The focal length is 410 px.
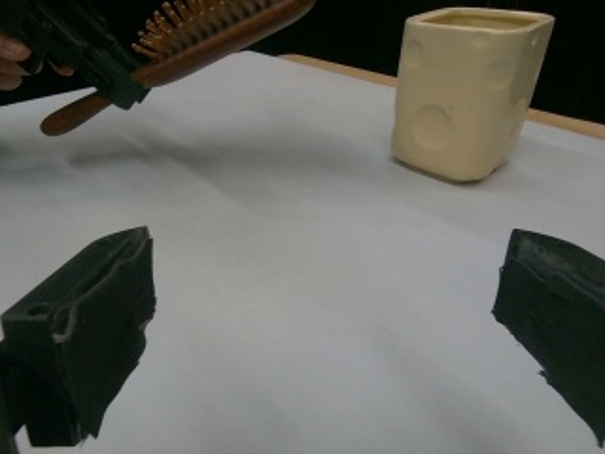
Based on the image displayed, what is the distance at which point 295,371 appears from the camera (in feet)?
0.612

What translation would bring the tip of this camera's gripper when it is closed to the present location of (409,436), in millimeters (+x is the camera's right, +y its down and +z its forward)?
(38, 76, 50)

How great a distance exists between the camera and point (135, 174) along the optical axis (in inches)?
13.39

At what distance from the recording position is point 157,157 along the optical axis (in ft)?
1.200

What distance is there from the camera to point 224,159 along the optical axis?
14.24 inches

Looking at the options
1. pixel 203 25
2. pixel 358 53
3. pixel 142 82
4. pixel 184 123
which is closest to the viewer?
pixel 203 25

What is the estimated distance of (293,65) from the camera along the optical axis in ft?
2.015

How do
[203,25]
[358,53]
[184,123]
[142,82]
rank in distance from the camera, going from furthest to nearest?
[358,53] > [184,123] > [142,82] > [203,25]

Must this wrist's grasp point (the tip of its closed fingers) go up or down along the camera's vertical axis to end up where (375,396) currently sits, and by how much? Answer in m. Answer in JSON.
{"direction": "down", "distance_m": 0.066}

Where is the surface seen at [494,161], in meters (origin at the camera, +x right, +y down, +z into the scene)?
(0.142, -0.049, 0.311)

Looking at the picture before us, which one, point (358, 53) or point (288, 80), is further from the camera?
point (358, 53)

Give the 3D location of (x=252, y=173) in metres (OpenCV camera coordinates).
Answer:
(-0.042, -0.045, 0.340)

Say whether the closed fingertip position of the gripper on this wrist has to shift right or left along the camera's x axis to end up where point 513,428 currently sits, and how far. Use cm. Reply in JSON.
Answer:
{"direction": "right", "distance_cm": 8.0}

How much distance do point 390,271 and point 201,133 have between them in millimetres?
257

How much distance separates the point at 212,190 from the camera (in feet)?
1.048

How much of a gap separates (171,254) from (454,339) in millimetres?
169

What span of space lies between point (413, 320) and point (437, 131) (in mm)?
155

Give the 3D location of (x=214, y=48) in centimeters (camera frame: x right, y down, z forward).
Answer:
(-5.7, -11.6, 26.2)

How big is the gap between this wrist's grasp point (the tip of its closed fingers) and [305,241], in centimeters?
15.2

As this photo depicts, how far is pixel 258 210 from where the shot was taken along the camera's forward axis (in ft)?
0.965

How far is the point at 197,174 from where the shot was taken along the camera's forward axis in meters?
0.339

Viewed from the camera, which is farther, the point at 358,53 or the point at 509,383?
the point at 358,53

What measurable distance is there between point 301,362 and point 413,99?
21.1 centimetres

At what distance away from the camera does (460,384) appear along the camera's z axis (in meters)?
0.182

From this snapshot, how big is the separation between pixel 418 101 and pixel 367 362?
0.650ft

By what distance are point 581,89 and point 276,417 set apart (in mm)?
1739

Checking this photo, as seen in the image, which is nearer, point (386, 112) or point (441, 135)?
point (441, 135)
